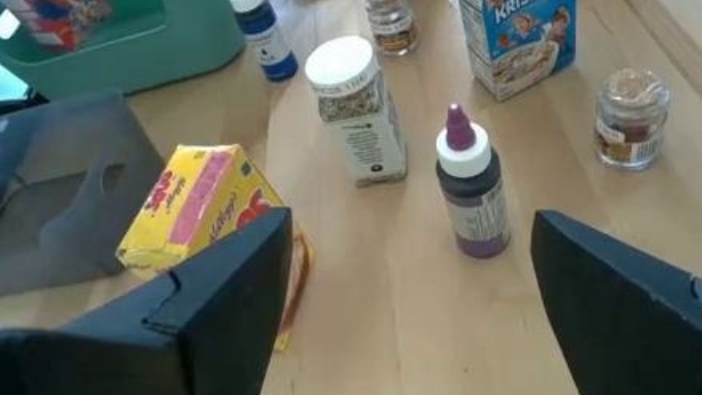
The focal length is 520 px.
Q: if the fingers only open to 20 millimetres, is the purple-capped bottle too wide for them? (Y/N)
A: Y
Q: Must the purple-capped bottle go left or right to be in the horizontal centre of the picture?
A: Left
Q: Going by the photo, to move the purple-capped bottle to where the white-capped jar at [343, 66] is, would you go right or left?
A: Left
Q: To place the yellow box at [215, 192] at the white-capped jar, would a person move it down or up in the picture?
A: Up
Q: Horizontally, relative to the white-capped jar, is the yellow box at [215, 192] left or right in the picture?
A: Left
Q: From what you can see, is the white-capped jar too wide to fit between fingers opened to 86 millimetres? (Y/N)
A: N
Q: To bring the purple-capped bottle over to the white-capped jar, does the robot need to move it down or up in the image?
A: Up
